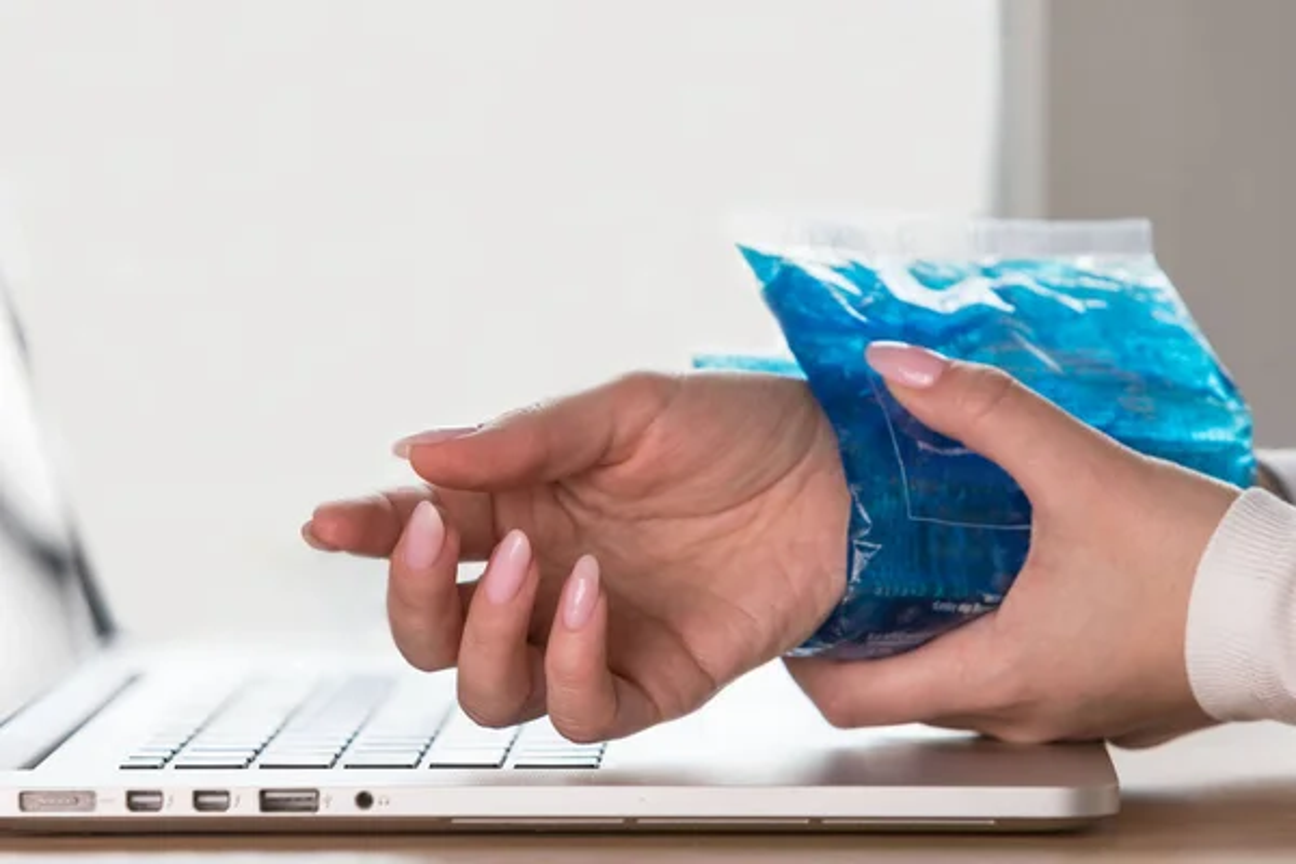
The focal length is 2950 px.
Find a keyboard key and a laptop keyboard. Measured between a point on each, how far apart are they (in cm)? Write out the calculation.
Keyboard key: pixel (383, 759), depth ≈ 66.1 cm
Laptop keyboard: pixel (351, 733), depth ≈ 69.3 cm
Gap in the image plane ≈ 1.1 cm
Depth gap = 69.3 - 66.1 = 3.2 cm
Straight-line distance = √(gap in the image plane² + depth gap²) = √(1.1² + 3.2²) = 3.4 cm
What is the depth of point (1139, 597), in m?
0.67
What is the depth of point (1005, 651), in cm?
68.7
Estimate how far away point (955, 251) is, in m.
0.76
